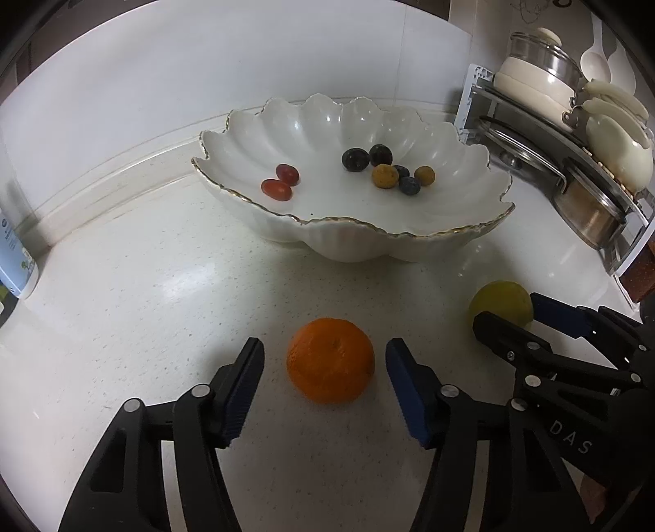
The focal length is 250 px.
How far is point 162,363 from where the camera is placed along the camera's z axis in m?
0.13

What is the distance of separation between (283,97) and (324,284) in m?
0.27

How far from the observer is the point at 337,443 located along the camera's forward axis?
4.49 inches

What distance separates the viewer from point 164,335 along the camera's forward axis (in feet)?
0.48

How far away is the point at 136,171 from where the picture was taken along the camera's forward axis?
8.93 inches

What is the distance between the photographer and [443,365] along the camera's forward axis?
0.14m

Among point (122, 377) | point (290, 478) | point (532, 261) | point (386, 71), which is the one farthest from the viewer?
point (386, 71)

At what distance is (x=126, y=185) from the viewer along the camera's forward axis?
23.0cm

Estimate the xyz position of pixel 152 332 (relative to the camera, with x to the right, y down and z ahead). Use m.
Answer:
(-0.122, 0.039, 0.146)

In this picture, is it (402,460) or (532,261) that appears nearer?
(402,460)

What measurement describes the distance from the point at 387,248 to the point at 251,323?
0.10m

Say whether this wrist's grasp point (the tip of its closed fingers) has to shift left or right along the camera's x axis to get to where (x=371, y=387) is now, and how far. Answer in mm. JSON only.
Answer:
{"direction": "right", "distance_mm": 27}

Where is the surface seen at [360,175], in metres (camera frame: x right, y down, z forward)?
(0.037, -0.110, 0.254)

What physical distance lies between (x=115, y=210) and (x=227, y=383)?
30.7 cm

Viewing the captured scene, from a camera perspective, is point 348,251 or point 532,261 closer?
point 348,251

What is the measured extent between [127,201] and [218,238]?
181 mm

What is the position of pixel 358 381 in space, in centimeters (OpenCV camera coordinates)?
(1.6, 4.9, 11.1)

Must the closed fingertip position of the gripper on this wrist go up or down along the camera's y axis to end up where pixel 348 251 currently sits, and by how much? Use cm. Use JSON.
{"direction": "up", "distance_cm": 5.0}

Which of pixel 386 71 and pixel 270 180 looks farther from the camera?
pixel 386 71

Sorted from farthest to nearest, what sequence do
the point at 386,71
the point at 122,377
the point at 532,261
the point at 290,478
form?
1. the point at 386,71
2. the point at 532,261
3. the point at 122,377
4. the point at 290,478

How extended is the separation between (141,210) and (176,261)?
0.12 metres

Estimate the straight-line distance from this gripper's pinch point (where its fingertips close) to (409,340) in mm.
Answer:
60

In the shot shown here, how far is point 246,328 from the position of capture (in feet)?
0.51

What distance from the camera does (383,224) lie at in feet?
0.68

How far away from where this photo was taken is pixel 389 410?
12.6cm

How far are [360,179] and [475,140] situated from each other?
378 mm

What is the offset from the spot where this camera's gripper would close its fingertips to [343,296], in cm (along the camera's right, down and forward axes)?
(1.3, -2.2, 4.1)
